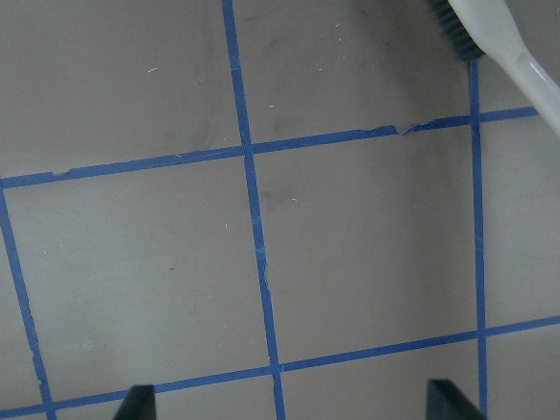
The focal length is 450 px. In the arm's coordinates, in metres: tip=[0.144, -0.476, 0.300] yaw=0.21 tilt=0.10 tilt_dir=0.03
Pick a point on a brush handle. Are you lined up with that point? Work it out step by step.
Brush handle: pixel (528, 76)
Where the gripper would land: (240, 252)
Offset right in the picture ≈ 0.254 m
Offset up in the picture ≈ 0.161 m
Picture right, in the arm's axes = (cos(yaw), sin(yaw)) = (cos(0.21), sin(0.21)) = (0.978, 0.208)
Picture up, in the arm's axes = (-sin(yaw), cos(yaw)) = (-0.208, 0.978)
Move = offset right × picture right + offset up × picture up = 0.254 × (0.978, 0.208) + 0.161 × (-0.208, 0.978) = (0.215, 0.210) m
Goal = tip + move = (0.144, -0.476) + (0.215, 0.210) = (0.359, -0.266) m
Length of the move = √(0.215² + 0.210²) = 0.301 m
Lined up (within 0.02 m)? 0.301 ≥ 0.02, so no
